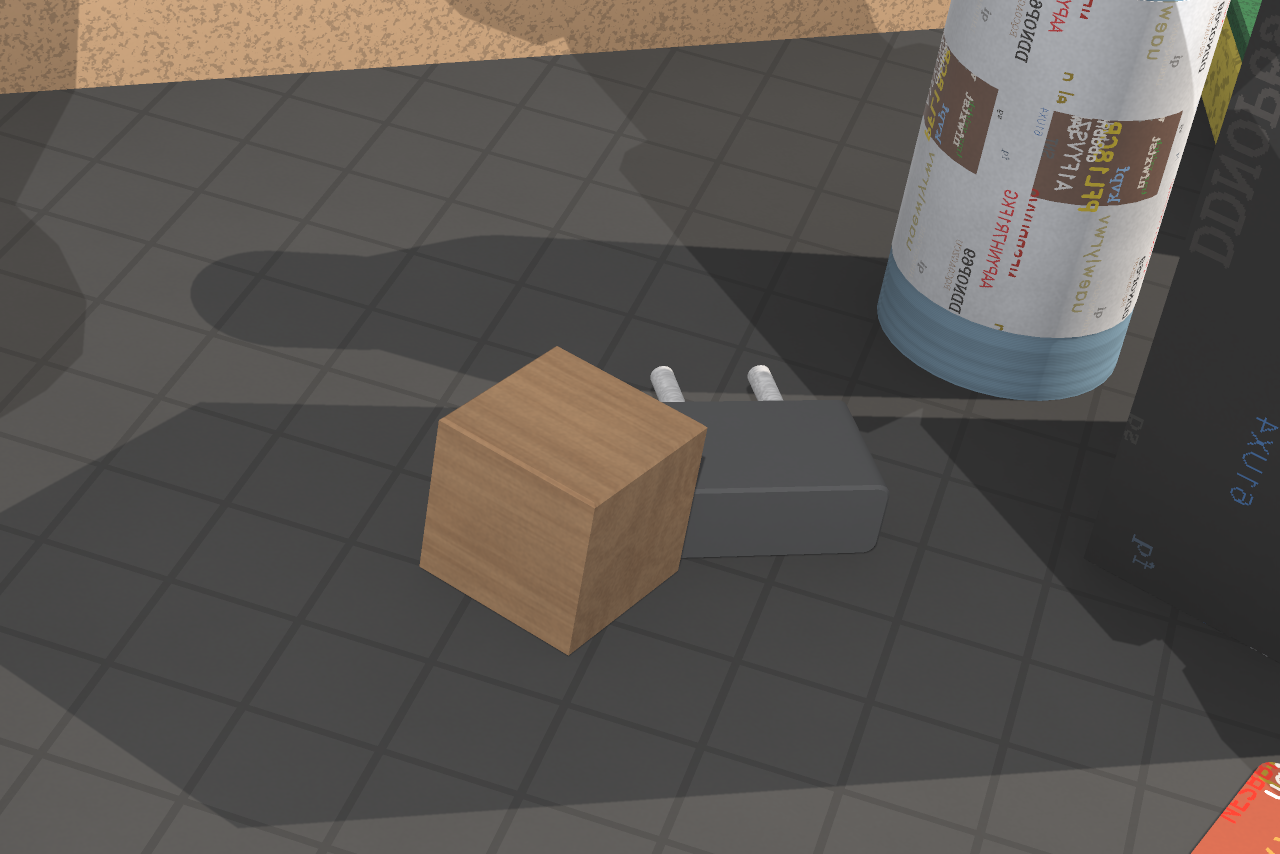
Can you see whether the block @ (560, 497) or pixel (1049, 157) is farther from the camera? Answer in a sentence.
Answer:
It's pixel (1049, 157).
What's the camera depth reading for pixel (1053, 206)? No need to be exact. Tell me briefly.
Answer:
About 19 in.
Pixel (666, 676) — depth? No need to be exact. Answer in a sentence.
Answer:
The camera is 17 in from pixel (666, 676).
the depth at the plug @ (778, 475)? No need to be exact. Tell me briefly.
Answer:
Looks like 18 in.
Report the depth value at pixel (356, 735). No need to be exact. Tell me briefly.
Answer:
16 in, roughly.
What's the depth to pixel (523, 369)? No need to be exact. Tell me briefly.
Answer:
Estimated at 17 in.
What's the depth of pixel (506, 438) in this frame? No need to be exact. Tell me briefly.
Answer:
Around 17 in.
